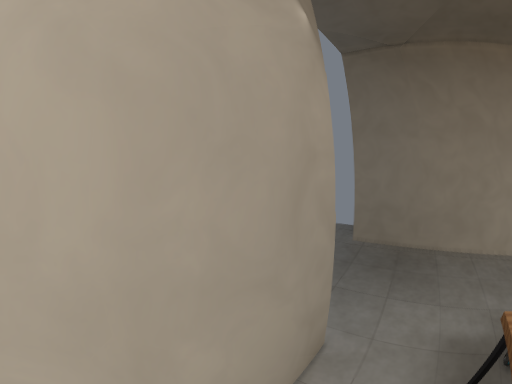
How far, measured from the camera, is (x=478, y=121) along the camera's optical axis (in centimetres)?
158.5

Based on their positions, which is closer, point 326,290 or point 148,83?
point 148,83

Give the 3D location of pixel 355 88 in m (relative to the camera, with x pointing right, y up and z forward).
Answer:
(1.509, 1.569, 2.715)

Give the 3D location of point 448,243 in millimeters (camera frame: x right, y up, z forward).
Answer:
(2795, -748, 2122)

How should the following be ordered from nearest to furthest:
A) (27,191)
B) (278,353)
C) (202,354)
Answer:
(27,191)
(202,354)
(278,353)

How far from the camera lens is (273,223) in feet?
2.23

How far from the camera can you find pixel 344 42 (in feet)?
7.64

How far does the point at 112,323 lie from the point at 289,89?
0.88 meters

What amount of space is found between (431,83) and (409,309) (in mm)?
2818

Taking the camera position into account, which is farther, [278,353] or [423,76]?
[423,76]

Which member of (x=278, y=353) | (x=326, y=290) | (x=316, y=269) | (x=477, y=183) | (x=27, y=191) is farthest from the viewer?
(x=477, y=183)

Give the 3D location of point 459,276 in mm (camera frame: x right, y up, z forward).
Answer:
(2414, -1002, 1544)

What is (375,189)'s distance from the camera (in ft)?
9.29

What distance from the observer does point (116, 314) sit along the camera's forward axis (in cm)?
30.7

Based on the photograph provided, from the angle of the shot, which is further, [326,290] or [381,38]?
[381,38]

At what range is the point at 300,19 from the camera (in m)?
0.80

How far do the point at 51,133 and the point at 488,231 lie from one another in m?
3.94

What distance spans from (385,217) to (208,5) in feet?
10.75

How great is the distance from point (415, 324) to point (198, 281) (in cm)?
192.0

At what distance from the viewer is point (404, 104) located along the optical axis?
2292 millimetres

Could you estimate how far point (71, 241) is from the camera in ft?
0.84

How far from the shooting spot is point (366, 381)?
2.827 ft

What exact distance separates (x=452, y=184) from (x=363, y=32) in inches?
93.00
